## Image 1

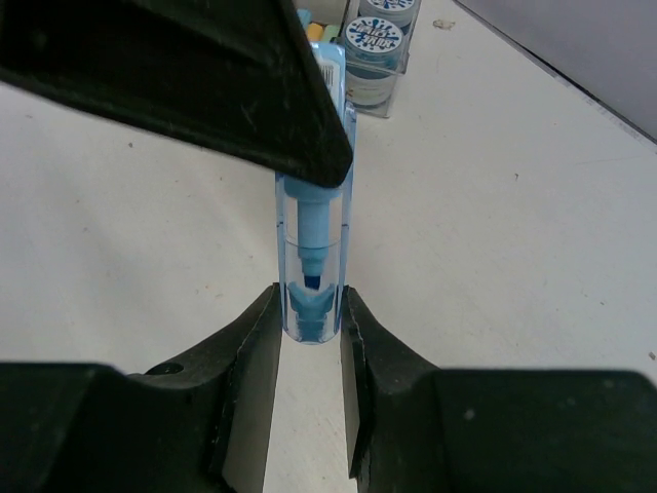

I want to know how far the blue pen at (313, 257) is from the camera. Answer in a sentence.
The blue pen at (313, 257) sits 134 mm from the camera.
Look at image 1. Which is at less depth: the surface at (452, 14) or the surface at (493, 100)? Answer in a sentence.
Of the surface at (452, 14) and the surface at (493, 100), the lower depth value goes to the surface at (493, 100).
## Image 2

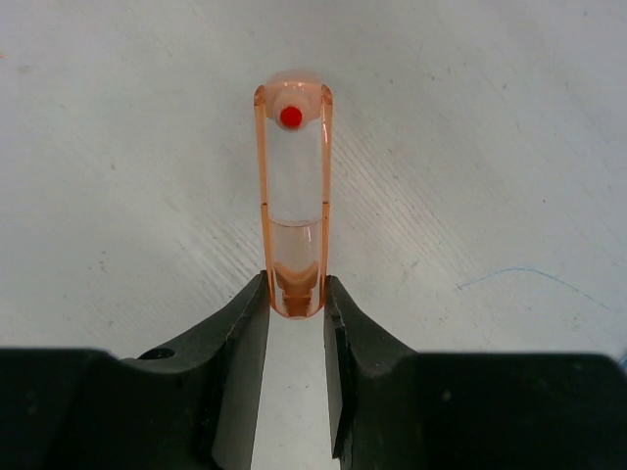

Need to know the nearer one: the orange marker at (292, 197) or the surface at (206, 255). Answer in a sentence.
Between the orange marker at (292, 197) and the surface at (206, 255), the lens is nearest to the orange marker at (292, 197).
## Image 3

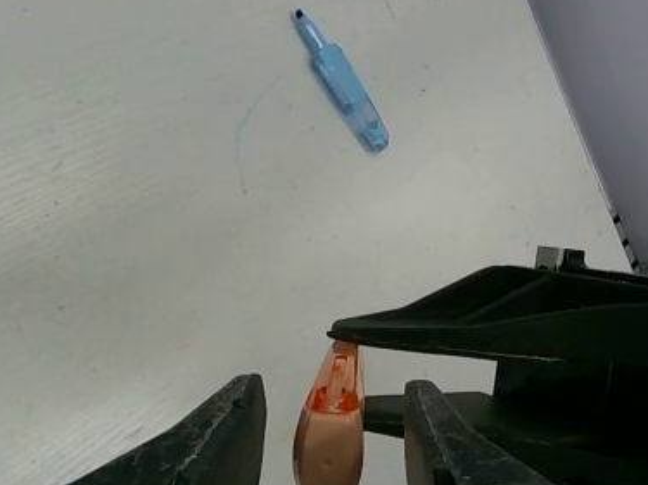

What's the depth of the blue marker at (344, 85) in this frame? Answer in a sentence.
Along the camera's viewing axis, the blue marker at (344, 85) is 513 mm out.
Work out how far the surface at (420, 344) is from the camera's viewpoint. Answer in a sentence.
From where the picture was taken, the surface at (420, 344) is about 202 mm away.
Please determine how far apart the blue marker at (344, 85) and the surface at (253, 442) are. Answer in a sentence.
The distance separating the blue marker at (344, 85) and the surface at (253, 442) is roughly 409 mm.
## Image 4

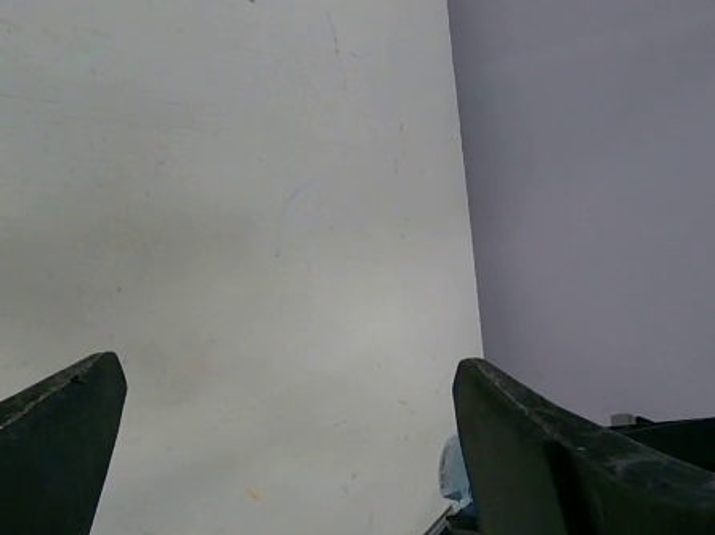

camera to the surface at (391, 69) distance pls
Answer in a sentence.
The scene depth at the surface at (391, 69) is 633 mm.
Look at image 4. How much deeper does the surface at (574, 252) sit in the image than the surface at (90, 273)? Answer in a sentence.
The depth of the surface at (574, 252) exceeds that of the surface at (90, 273) by 482 mm.
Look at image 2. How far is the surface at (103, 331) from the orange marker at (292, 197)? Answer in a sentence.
The direct distance between the surface at (103, 331) and the orange marker at (292, 197) works out to 163 mm.
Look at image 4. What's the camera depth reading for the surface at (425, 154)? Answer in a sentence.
From the lens, the surface at (425, 154) is about 687 mm away.
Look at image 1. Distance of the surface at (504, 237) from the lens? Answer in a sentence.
The estimated depth of the surface at (504, 237) from the camera is 390 mm.
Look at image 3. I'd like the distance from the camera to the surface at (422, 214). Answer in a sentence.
The surface at (422, 214) appears at a camera distance of 556 mm.
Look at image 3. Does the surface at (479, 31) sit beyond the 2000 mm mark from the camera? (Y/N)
N
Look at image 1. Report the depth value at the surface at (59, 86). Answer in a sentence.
From the lens, the surface at (59, 86) is about 77 mm away.
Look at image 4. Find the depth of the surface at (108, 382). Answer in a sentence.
Relative to the camera, the surface at (108, 382) sits at a depth of 137 mm.
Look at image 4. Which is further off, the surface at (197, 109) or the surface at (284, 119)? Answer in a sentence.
Checking the surface at (197, 109) against the surface at (284, 119), the farther from the camera turns out to be the surface at (284, 119).
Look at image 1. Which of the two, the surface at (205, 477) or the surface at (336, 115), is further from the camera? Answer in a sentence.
Of the two, the surface at (205, 477) and the surface at (336, 115), the farther is the surface at (336, 115).
